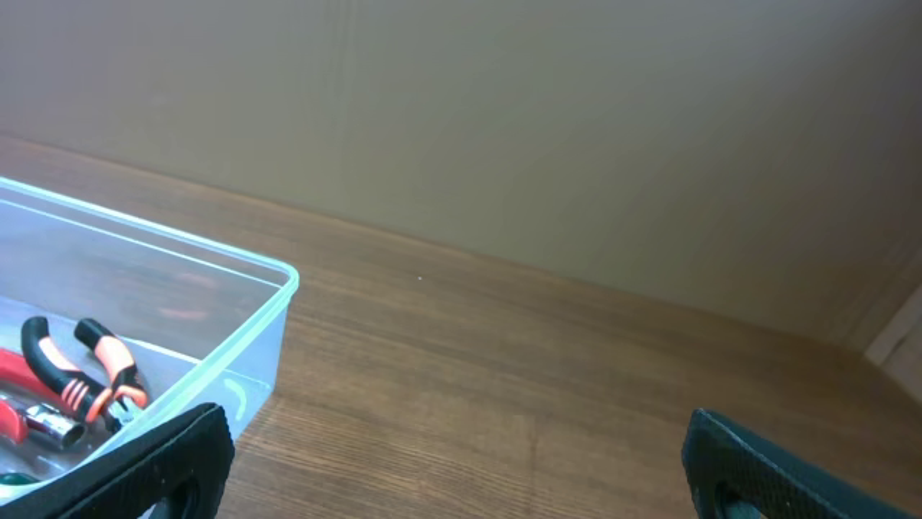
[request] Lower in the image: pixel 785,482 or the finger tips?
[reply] pixel 785,482
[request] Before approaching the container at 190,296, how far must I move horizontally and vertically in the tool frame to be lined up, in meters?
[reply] left by 0.19 m; down by 0.09 m
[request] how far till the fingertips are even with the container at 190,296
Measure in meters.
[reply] 0.22 m
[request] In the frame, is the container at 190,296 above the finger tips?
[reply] yes
